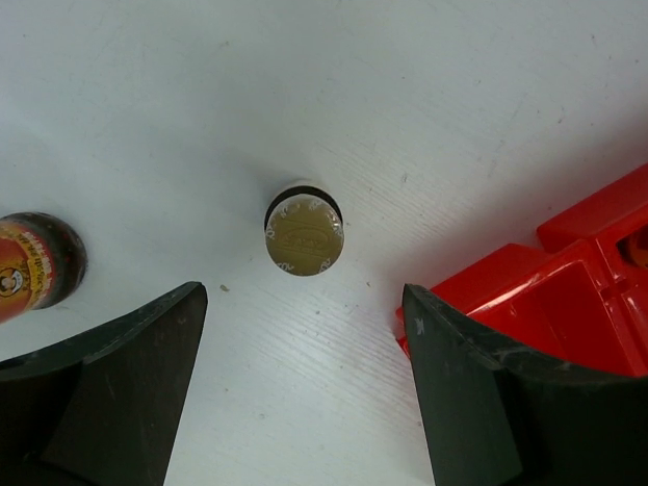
Could you estimate how far the spot at pixel x=183, y=252 is from the camera? A rough figure will do. Reply in plain English.
Answer: The camera's distance to the spot at pixel x=183, y=252 comes out to 293 millimeters.
Along the viewing direction, how far away is the spot at pixel x=17, y=453? A rough figure will do. Reply in plain English.
Answer: The distance from the camera to the spot at pixel x=17, y=453 is 61 millimeters.
The spot at pixel x=140, y=348 or the spot at pixel x=224, y=346, which one's closer? Reply in plain English.
Answer: Of the spot at pixel x=140, y=348 and the spot at pixel x=224, y=346, the one nearer the lens is the spot at pixel x=140, y=348.
Depth to the spot at pixel x=149, y=26, please. A rough figure will do. Reply in plain English.
Answer: The camera is separated from the spot at pixel x=149, y=26 by 270 millimeters.
